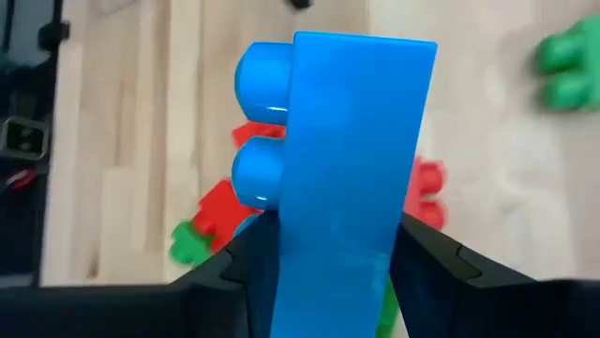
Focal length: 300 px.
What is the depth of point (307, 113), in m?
0.09
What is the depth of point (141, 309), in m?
0.04
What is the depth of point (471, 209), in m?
0.26
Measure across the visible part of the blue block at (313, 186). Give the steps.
True span ≈ 5.3 cm
Edge pixels: (232, 180), (405, 193)
Span in the image = √((405 - 232)² + (193 - 180)²) = 173 px
